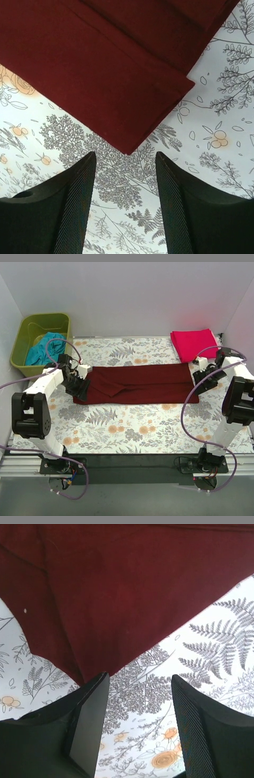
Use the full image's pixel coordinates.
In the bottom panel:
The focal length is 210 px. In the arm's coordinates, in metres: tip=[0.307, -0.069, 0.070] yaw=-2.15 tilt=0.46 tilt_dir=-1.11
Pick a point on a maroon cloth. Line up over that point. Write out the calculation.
Maroon cloth: pixel (123, 587)
Where the gripper would land: (126, 648)
Error right in the image ~ 0.000 m
Error up in the image ~ 0.055 m
Image right, in the arm's axes = (cos(yaw), sin(yaw)) = (cos(-2.15), sin(-2.15)) = (-0.547, -0.837)
Image up, in the arm's axes = (-sin(yaw), cos(yaw)) = (0.837, -0.547)
Move = error right * image right + error up * image up = 0.000 * (-0.547, -0.837) + 0.055 * (0.837, -0.547) = (0.046, -0.030) m
New position = tip + move = (0.307, -0.069) + (0.046, -0.030) = (0.353, -0.099) m
Length of the move = sqrt(0.046**2 + (-0.030)**2) = 0.055 m
Lined up already (within 0.02 m)? 0.055 >= 0.02, so no
